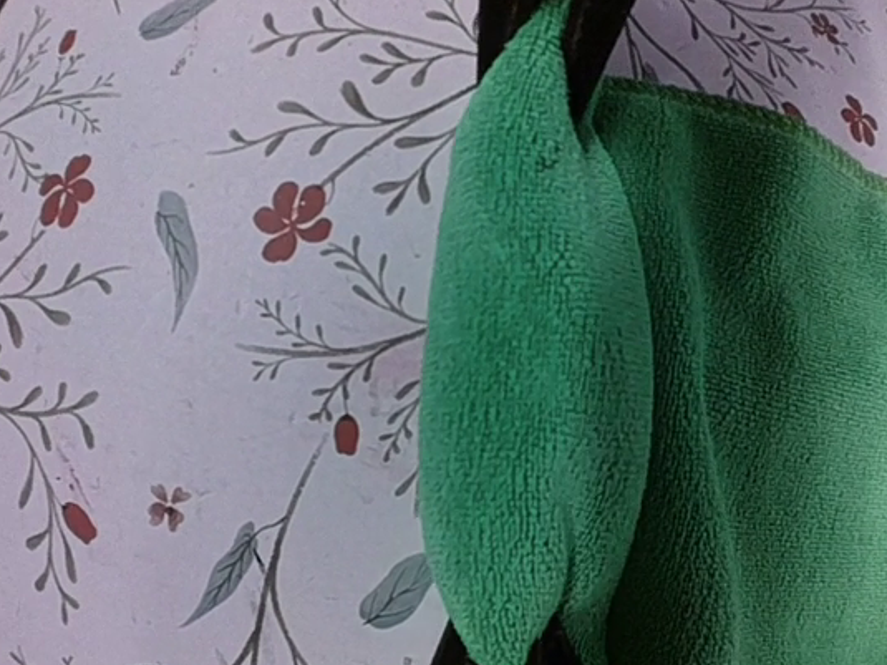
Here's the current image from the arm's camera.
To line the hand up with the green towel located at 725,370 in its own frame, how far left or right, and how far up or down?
Right by 0.048m / up by 0.032m
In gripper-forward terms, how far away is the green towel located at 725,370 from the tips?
Roughly 0.039m
